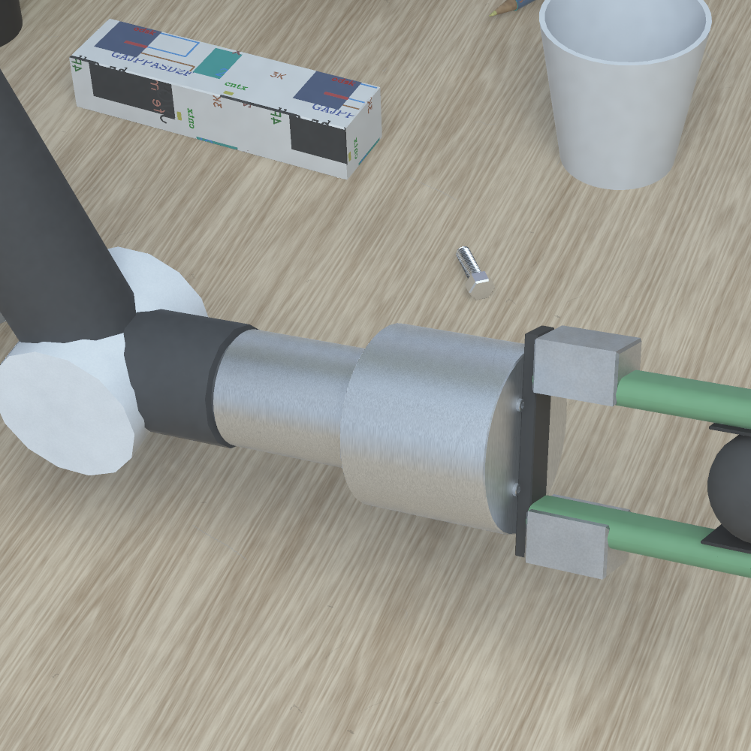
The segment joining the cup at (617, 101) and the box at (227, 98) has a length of 218 millimeters.
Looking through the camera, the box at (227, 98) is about 1149 millimeters away.
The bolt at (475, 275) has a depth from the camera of 1064 millimeters.
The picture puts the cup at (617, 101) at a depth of 1083 millimeters.
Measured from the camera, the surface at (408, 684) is 884 millimeters away.
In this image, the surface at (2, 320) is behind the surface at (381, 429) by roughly 274 millimeters.
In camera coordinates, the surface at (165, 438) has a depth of 1000 millimeters.
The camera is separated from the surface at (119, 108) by 1192 millimeters.
